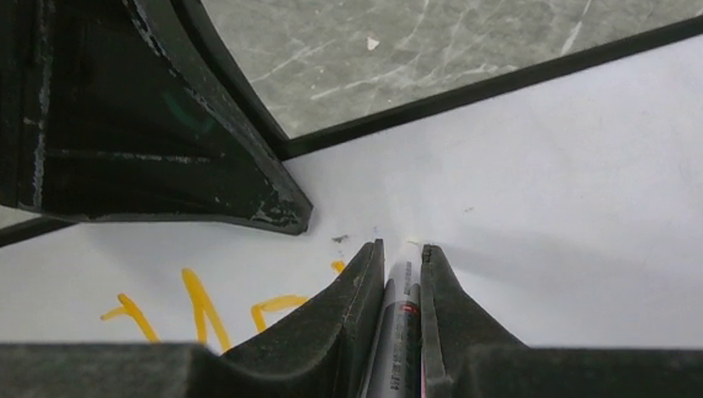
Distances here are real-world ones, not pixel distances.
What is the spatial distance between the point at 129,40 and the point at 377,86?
310 millimetres

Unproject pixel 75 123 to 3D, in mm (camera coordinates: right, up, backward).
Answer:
(-76, 21, -159)

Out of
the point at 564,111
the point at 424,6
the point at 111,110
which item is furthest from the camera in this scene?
the point at 424,6

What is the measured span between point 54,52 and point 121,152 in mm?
36

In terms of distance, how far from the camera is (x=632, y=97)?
17.9cm

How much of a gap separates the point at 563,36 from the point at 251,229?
32.4 cm

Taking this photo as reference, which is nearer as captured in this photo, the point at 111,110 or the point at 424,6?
the point at 111,110

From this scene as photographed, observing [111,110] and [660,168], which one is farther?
[660,168]

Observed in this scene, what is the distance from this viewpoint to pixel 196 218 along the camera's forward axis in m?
0.18

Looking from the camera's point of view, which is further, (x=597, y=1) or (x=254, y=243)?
(x=597, y=1)

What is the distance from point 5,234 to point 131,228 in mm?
43

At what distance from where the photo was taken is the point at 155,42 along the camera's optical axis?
0.452 feet

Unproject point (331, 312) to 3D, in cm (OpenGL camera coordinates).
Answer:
(-0.3, -2.0, -9.7)

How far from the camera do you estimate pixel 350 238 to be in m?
0.20

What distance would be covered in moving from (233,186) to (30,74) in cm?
6.3

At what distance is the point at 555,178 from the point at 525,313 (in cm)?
5.9

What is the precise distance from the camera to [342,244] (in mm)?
202

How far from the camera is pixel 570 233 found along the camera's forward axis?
0.20 meters

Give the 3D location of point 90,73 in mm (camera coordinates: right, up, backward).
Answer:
(-68, 33, -151)

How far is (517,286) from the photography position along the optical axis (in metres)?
0.21

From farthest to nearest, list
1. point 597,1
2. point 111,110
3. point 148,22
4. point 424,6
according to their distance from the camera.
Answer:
point 424,6 > point 597,1 > point 111,110 > point 148,22

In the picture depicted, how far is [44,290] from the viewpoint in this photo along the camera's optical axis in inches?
8.40

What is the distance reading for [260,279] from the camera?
209mm
